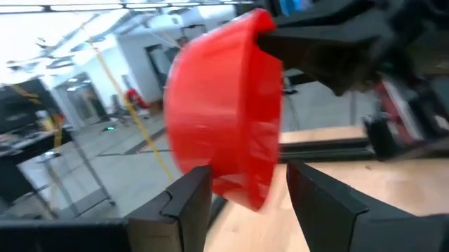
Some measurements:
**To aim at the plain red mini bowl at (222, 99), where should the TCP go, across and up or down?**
Left: 1 centimeter / up: 3 centimeters.

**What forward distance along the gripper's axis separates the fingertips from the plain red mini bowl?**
Approximately 2 centimeters.

